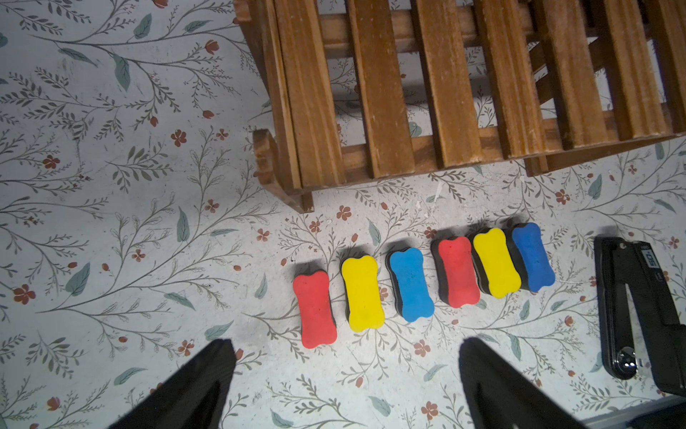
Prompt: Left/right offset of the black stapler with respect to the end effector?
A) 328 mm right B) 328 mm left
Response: A)

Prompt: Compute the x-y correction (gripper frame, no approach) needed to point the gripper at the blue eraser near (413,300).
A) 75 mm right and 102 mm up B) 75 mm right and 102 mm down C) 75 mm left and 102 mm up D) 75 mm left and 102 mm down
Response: B)

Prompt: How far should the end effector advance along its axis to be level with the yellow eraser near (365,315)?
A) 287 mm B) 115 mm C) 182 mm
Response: B)

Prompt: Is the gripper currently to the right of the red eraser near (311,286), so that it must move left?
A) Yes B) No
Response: A)

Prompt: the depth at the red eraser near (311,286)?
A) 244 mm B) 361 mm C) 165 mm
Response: A)

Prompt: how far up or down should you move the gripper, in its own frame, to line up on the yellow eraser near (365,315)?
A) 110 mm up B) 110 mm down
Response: B)

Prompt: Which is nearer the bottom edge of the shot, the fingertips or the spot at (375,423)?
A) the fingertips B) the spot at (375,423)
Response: B)

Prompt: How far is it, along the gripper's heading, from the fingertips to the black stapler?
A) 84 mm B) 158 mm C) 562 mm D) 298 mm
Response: B)

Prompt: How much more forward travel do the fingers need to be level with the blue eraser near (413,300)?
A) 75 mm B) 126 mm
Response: B)

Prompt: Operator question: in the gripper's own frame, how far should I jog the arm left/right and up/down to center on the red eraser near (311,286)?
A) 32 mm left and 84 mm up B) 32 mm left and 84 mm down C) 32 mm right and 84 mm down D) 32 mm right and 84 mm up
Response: B)

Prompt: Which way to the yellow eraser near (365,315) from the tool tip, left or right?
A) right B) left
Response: A)

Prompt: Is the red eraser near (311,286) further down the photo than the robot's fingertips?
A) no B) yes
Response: A)

